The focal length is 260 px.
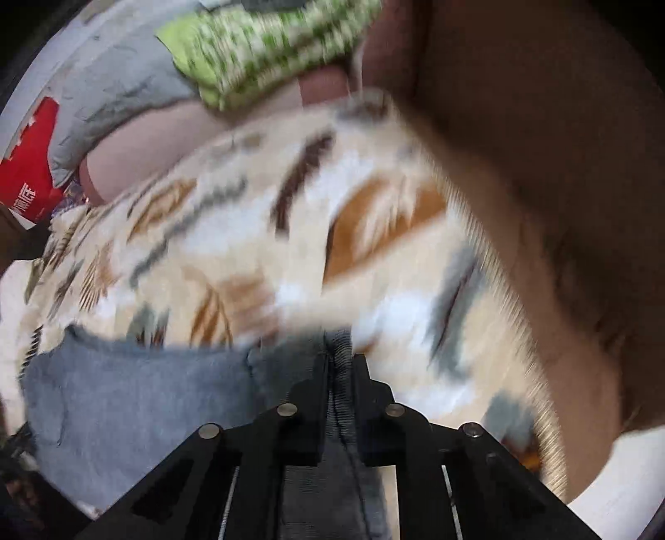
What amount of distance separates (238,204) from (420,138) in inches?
11.00

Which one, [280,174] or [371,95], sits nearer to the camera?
[280,174]

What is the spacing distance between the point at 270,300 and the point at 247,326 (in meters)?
0.031

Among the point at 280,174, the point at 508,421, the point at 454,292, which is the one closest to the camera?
the point at 508,421

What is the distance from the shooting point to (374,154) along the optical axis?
1.005ft

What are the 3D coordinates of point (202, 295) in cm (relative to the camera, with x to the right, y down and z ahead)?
(-13.3, 0.3, 22.7)

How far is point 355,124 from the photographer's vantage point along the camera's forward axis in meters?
0.357

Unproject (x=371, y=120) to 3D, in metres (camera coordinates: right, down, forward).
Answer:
(0.059, -0.291, 0.359)

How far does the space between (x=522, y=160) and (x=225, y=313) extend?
399 millimetres

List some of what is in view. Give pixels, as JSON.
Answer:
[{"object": "pants", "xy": [124, 394]}]

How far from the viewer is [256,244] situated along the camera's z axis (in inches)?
9.97

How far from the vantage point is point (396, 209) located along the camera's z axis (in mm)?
248

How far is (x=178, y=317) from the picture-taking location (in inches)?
8.73

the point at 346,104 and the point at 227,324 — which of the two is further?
the point at 346,104

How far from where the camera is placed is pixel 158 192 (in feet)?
1.207

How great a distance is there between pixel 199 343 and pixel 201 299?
0.151ft

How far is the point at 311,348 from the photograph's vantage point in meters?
0.191

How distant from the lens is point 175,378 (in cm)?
18.5
